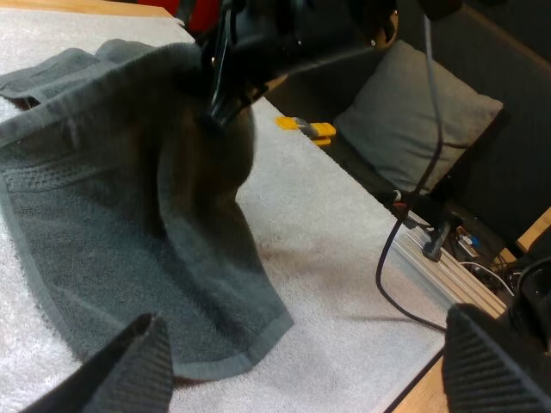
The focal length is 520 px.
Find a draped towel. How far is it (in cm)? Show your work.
Location: (121, 242)
Edge pixels: (13, 238), (235, 196)
Apparent size = √((235 - 13)² + (238 - 196)²) = 226 px
True size ≈ 18.5 cm
Depth = focal length × true size / apparent size = 520 × 18.5 / 226 = 42.6 cm
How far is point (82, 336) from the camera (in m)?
0.346
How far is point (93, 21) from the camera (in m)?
0.759
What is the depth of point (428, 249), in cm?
56.9
